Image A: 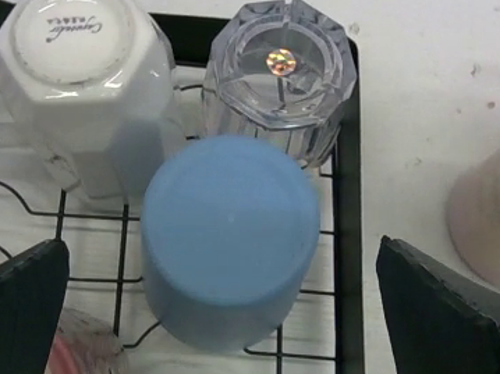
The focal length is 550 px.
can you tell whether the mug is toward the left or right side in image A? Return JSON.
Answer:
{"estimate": "left"}
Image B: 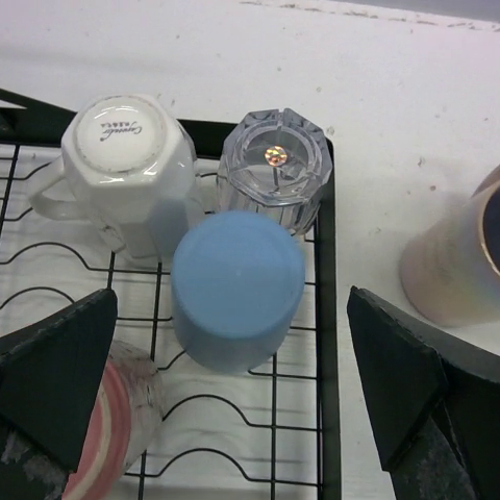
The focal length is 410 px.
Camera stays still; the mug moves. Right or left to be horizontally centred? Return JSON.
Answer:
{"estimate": "right"}
